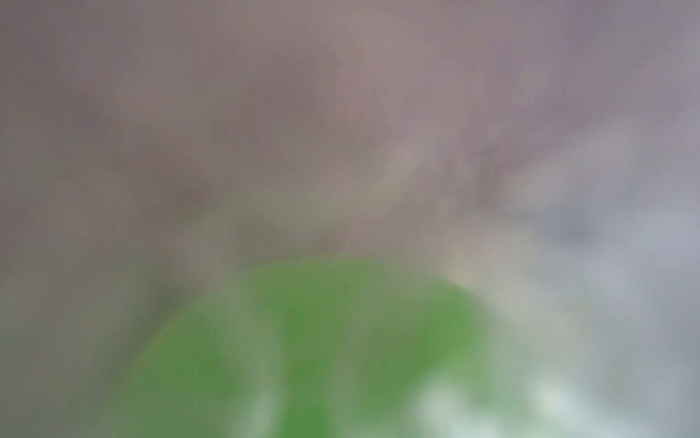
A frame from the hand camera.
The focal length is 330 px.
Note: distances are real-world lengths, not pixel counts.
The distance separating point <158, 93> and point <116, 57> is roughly 0.010 meters.
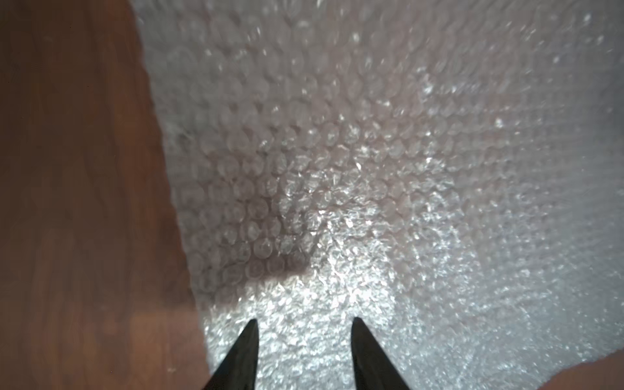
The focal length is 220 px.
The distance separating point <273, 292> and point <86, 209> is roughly 0.084 meters.
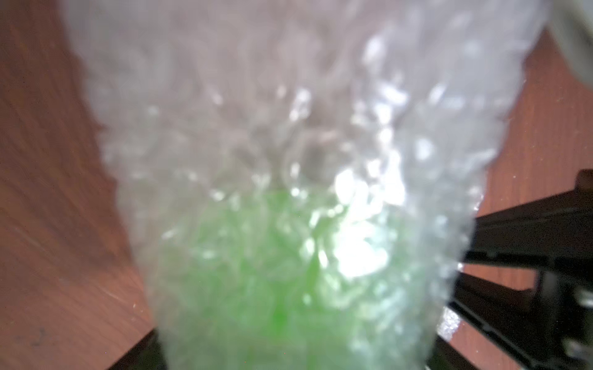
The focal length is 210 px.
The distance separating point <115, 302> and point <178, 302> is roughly 0.037 meters.
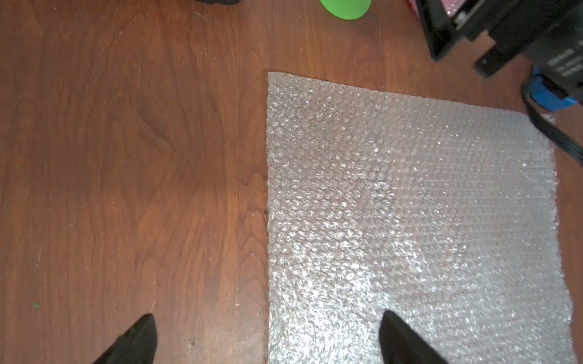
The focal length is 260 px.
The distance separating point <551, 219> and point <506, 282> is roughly 0.114 meters.
